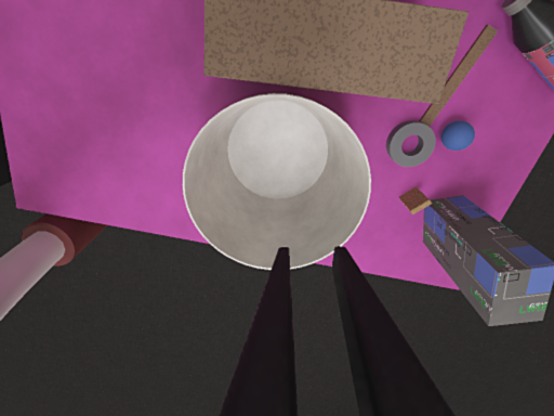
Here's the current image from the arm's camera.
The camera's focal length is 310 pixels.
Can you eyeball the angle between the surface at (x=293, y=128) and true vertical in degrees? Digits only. 90
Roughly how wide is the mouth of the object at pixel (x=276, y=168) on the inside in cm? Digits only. 20
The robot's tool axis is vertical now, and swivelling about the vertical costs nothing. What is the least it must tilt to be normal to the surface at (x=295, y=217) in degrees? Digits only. 81
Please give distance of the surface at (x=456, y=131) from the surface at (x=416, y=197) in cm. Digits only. 11
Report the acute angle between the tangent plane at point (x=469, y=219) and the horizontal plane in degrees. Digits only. 90
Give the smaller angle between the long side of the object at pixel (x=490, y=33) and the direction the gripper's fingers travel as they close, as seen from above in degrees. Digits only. 62
